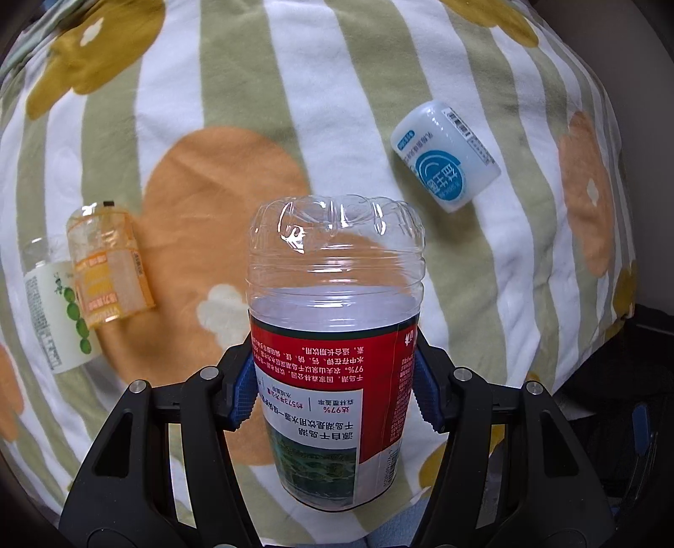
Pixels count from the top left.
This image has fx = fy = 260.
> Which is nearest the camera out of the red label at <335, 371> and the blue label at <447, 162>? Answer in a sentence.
Looking at the red label at <335, 371> and the blue label at <447, 162>, what sits nearer the lens is the red label.
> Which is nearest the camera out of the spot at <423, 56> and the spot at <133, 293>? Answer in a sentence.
Looking at the spot at <423, 56> and the spot at <133, 293>, what sits nearer the lens is the spot at <133, 293>.
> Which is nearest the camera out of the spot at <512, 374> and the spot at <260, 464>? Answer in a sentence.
Looking at the spot at <512, 374> and the spot at <260, 464>, what sits nearer the lens is the spot at <260, 464>.
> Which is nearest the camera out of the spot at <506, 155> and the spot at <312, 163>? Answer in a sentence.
Looking at the spot at <506, 155> and the spot at <312, 163>, what sits nearer the lens is the spot at <312, 163>.
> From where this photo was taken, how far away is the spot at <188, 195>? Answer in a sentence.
In camera coordinates, the spot at <188, 195> has a depth of 6.6 inches.
